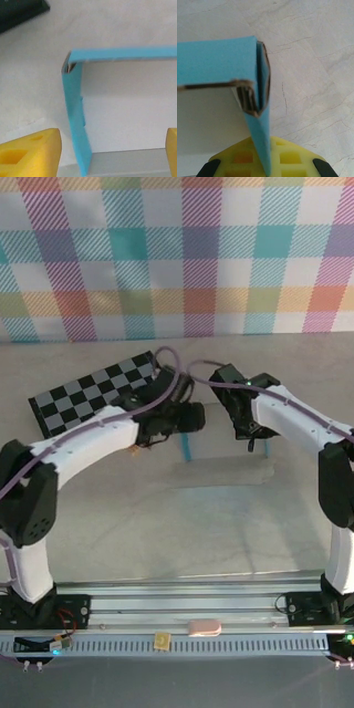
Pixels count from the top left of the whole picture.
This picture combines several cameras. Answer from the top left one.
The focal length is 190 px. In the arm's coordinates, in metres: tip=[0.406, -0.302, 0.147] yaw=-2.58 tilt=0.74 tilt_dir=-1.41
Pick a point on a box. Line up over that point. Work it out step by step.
Box: pixel (166, 51)
Spot straight below the gripper: (74, 122)
Offset right in the picture ~ 0.041 m
Offset up in the picture ~ 0.051 m
Picture right, in the arm's axes = (cos(yaw), sin(yaw)) = (cos(-2.58), sin(-2.58)) = (-0.846, -0.533)
Picture up, in the arm's axes = (-sin(yaw), cos(yaw)) = (0.533, -0.846)
Move = offset right * picture right + offset up * picture up = 0.041 * (-0.846, -0.533) + 0.051 * (0.533, -0.846) = (-0.008, -0.065) m
Target = tip + move = (0.406, -0.302) + (-0.008, -0.065) = (0.398, -0.367) m
Distance to move = sqrt((-0.008)**2 + (-0.065)**2) = 0.065 m
Lined up before the move (within 0.02 m)? 0.065 >= 0.02, so no
